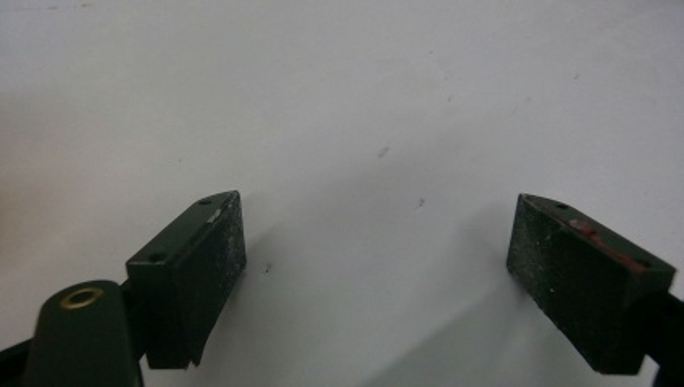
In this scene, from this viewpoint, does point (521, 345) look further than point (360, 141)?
No

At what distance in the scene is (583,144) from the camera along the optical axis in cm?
12.2

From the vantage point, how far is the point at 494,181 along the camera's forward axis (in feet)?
0.377

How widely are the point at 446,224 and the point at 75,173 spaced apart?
0.400ft

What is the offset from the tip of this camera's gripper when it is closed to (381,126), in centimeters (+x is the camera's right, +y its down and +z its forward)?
(0.4, -3.2, 1.2)

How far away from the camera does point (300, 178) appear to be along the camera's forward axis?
0.115 metres

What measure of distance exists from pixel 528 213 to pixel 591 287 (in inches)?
0.84

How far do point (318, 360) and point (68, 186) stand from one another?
0.098m

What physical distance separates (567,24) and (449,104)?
7.5 centimetres

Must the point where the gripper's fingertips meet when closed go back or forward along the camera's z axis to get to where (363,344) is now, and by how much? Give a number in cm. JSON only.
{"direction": "back", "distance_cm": 2.2}

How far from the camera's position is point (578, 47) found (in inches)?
5.74

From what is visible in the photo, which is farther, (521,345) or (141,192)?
(141,192)

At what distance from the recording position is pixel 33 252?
0.103m

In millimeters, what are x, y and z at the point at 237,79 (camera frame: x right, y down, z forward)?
(-41, -44, 136)

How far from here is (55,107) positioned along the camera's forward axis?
0.129m

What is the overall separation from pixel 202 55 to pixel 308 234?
0.091m

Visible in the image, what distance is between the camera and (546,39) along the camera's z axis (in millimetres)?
148

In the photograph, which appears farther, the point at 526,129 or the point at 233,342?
the point at 526,129

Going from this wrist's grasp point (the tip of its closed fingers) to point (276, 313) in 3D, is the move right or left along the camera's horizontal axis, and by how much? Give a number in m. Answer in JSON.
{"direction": "left", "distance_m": 0.027}

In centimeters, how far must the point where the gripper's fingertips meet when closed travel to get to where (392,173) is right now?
1.6

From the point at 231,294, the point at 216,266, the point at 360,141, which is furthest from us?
the point at 360,141

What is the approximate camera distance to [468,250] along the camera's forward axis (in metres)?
0.103

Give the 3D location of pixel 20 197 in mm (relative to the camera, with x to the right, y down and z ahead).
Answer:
(-103, 1, 111)

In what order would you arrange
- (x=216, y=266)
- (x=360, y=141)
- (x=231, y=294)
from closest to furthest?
(x=216, y=266)
(x=231, y=294)
(x=360, y=141)

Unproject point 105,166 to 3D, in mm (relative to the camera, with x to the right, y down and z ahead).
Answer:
(-80, -9, 117)

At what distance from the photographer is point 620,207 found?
0.110 metres

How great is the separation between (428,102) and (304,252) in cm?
7.3
